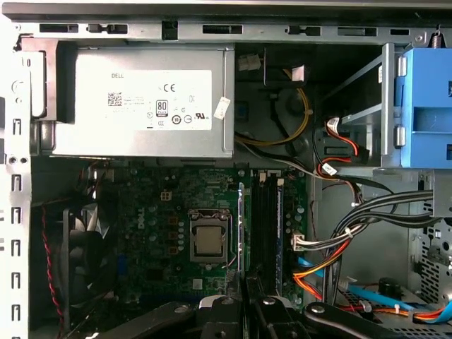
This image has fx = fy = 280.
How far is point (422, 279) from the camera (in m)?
0.35
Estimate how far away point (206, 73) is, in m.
0.20
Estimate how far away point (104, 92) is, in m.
0.20
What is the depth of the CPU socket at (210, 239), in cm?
33.7
